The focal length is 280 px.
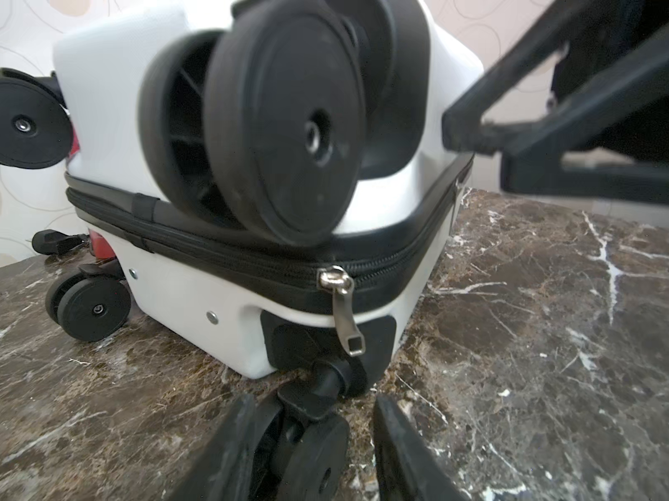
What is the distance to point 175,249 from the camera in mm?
159

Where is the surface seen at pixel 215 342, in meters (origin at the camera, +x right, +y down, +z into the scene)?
(-0.088, 0.064, 0.201)

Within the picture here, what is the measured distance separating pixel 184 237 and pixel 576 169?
169mm

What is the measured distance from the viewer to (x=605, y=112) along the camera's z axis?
79 mm

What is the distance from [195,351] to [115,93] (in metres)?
0.196

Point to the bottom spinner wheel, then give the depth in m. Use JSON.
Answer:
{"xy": [316, 456], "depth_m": 0.132}

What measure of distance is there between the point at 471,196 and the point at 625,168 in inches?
18.85

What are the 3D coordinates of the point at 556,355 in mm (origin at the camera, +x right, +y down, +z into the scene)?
(182, 82, 247)

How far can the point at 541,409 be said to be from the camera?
8.20 inches

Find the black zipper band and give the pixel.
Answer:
[220, 255]

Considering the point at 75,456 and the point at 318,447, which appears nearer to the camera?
the point at 318,447

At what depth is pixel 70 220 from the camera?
0.447 m

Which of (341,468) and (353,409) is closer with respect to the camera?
(341,468)

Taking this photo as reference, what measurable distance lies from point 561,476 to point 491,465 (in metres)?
0.037

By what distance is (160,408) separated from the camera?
0.205m

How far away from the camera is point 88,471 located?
169mm

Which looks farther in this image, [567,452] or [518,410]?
[518,410]

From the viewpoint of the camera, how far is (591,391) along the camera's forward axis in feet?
0.724

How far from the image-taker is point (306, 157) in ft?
0.235
